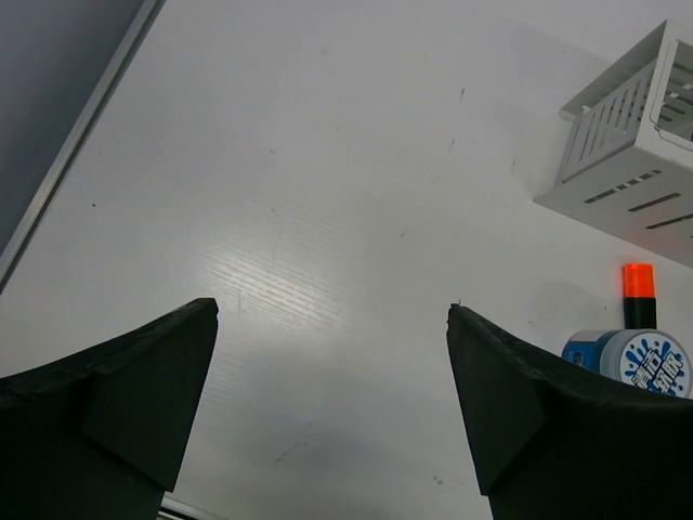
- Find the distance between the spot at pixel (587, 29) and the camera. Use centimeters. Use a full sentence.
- Along the camera's viewing axis, the spot at pixel (587, 29) is 45.0cm out.
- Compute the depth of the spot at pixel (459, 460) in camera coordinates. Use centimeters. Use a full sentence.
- The depth of the spot at pixel (459, 460) is 35.9cm.
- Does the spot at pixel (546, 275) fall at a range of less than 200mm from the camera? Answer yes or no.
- no
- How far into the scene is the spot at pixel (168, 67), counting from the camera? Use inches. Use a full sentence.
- The spot at pixel (168, 67) sits 15.3in from the camera.
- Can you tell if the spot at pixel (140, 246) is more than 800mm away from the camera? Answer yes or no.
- no
